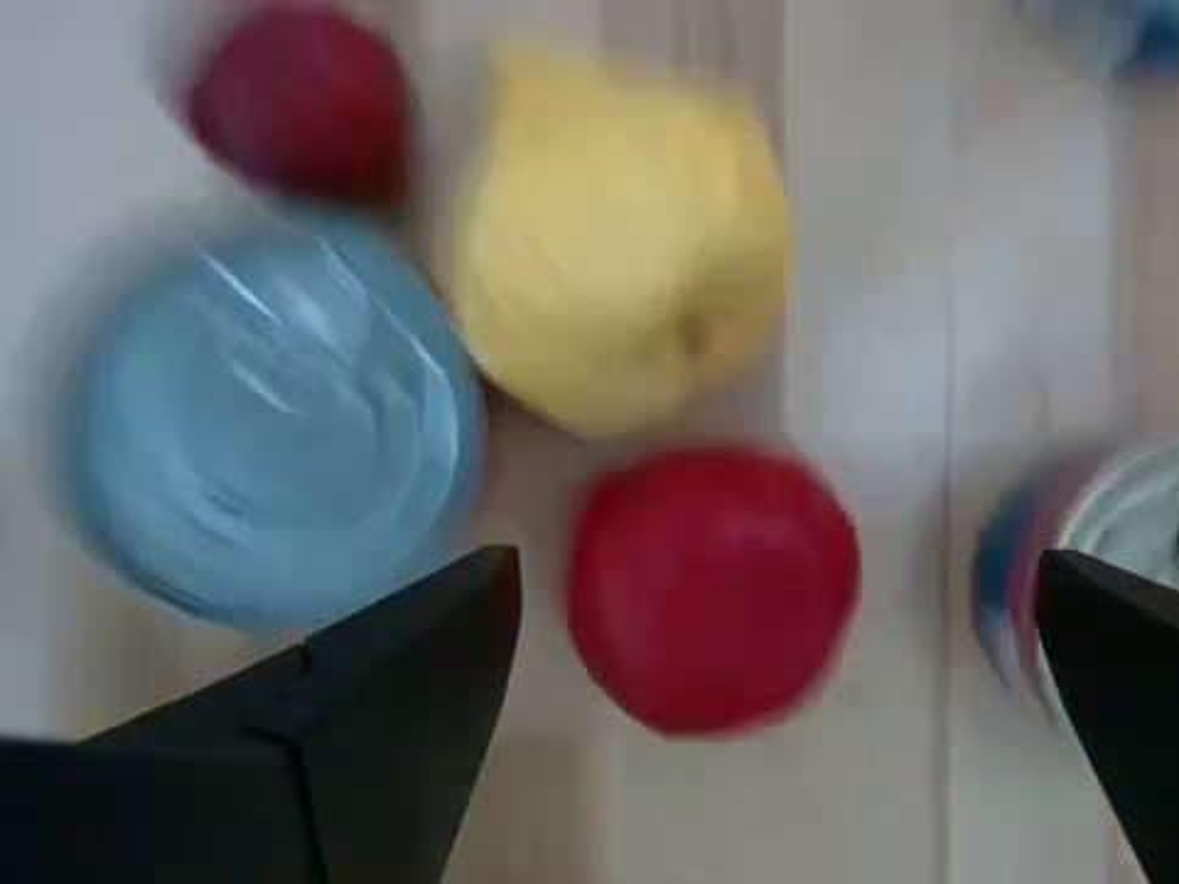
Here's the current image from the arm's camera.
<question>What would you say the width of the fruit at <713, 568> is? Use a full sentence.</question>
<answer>The width of the fruit at <713, 568> is 5.9 centimetres.</answer>
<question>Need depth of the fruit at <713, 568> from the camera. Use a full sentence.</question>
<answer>From the look of it, the fruit at <713, 568> is 15.3 centimetres from the camera.</answer>
